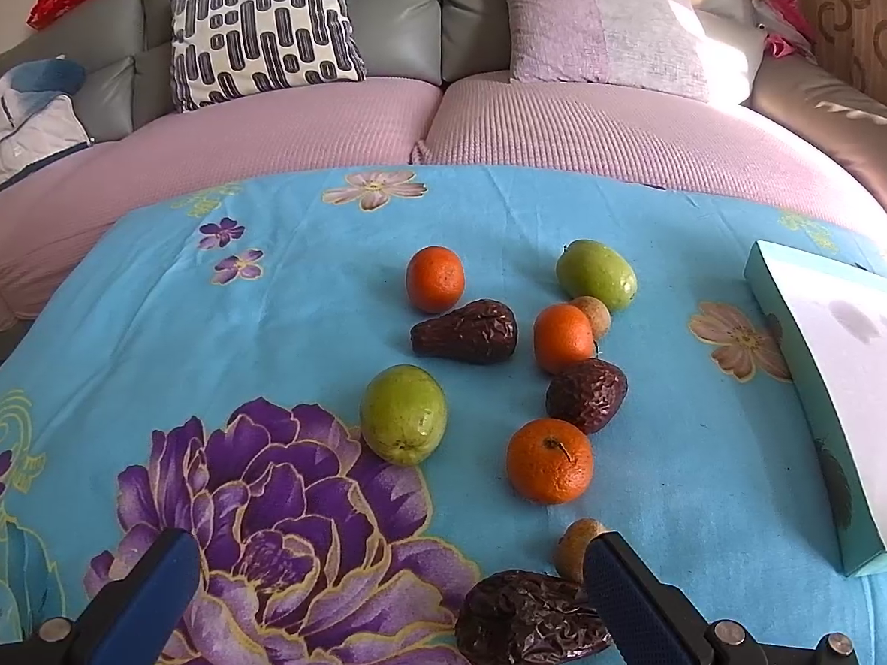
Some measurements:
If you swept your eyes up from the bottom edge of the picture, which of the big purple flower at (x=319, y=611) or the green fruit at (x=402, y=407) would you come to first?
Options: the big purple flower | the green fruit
the big purple flower
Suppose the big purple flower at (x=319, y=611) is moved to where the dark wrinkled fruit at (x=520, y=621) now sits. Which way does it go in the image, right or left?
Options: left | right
right
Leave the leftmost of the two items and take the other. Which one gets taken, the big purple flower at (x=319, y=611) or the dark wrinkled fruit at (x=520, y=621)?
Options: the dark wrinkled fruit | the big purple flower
the dark wrinkled fruit
